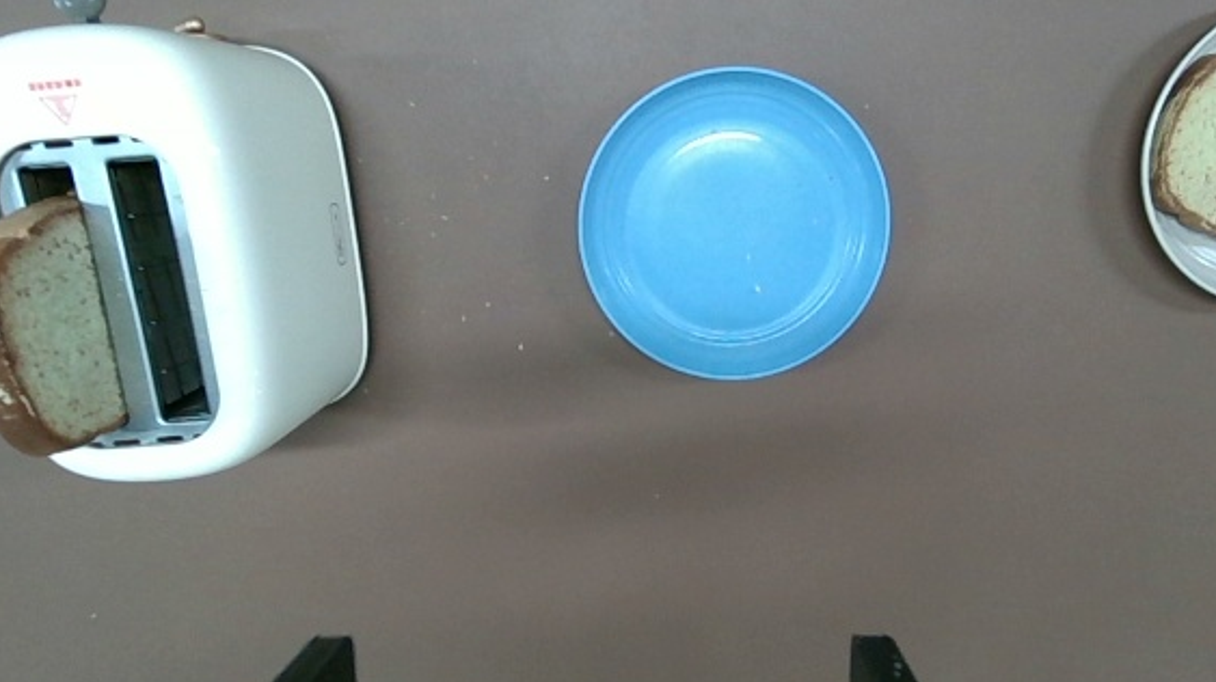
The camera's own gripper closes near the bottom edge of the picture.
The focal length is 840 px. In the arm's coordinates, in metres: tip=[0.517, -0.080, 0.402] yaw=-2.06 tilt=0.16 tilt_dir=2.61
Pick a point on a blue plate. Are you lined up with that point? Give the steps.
Blue plate: at (735, 219)
Going straight down, the gripper lands at: (646, 280)
Gap right in the image ≈ 0.059 m
Gap up in the image ≈ 0.038 m
Image right, in the arm's axes = (cos(yaw), sin(yaw)) = (cos(-2.06), sin(-2.06)) = (-0.470, -0.883)
Image up, in the arm's axes = (-sin(yaw), cos(yaw)) = (0.883, -0.470)
Move = gap right * image right + gap up * image up = 0.059 * (-0.470, -0.883) + 0.038 * (0.883, -0.470) = (0.006, -0.070) m
Goal = tip + move = (0.517, -0.080) + (0.006, -0.070) = (0.523, -0.150) m
Length of the move = sqrt(0.006^2 + (-0.070)^2) = 0.070 m
Lined up (within 0.02 m)? 0.070 >= 0.02, so no
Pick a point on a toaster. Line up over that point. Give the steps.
Toaster: at (193, 143)
Going straight down, the gripper lands at: (646, 280)
Gap right in the image ≈ -0.205 m
Gap up in the image ≈ 0.097 m
Image right, in the arm's axes = (cos(yaw), sin(yaw)) = (cos(-2.06), sin(-2.06)) = (-0.470, -0.883)
Image up, in the arm's axes = (-sin(yaw), cos(yaw)) = (0.883, -0.470)
Move = gap right * image right + gap up * image up = -0.205 * (-0.470, -0.883) + 0.097 * (0.883, -0.470) = (0.182, 0.135) m
Goal = tip + move = (0.517, -0.080) + (0.182, 0.135) = (0.699, 0.055) m
Length of the move = sqrt(0.182^2 + 0.135^2) = 0.227 m
Lined up already (within 0.02 m)? 0.227 >= 0.02, so no
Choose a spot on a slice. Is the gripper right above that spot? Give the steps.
Slice: at (39, 365)
Going straight down, the gripper lands at: (646, 280)
Gap right in the image ≈ -0.254 m
Gap up in the image ≈ 0.007 m, after correcting for the viewing angle (in raw pixels, the point is below the landing spot)
Image right, in the arm's axes = (cos(yaw), sin(yaw)) = (cos(-2.06), sin(-2.06)) = (-0.470, -0.883)
Image up, in the arm's axes = (-sin(yaw), cos(yaw)) = (0.883, -0.470)
Move = gap right * image right + gap up * image up = -0.254 * (-0.470, -0.883) + 0.007 * (0.883, -0.470) = (0.126, 0.221) m
Goal = tip + move = (0.517, -0.080) + (0.126, 0.221) = (0.643, 0.141) m
Length of the move = sqrt(0.126^2 + 0.221^2) = 0.254 m
Lined up (within 0.02 m)? 0.254 >= 0.02, so no
